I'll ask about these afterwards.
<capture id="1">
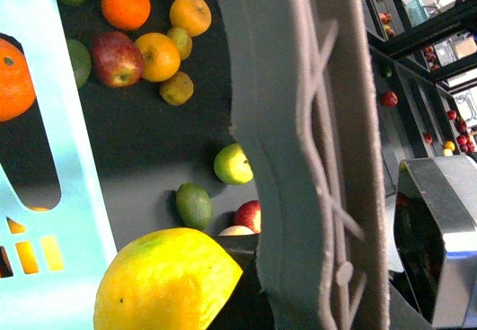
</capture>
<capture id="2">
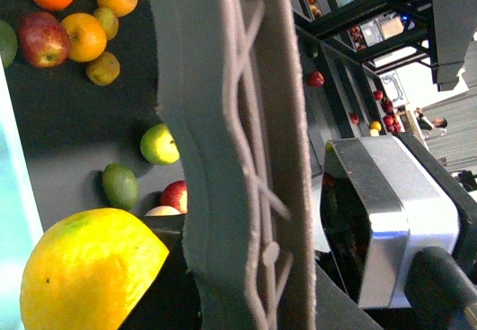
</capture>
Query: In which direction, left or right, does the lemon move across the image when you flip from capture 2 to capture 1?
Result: Right
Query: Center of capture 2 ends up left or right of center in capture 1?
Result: Right
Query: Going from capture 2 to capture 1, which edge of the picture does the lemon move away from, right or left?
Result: Left
